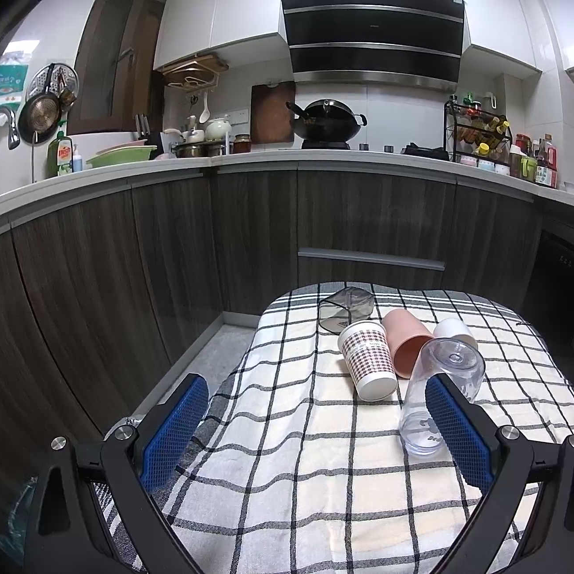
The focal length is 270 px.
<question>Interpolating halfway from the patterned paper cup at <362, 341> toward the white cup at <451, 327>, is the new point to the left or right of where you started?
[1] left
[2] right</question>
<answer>2</answer>
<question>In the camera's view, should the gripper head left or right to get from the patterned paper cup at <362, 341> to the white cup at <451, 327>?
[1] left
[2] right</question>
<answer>2</answer>
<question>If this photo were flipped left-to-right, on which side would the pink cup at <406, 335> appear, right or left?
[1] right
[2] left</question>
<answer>2</answer>
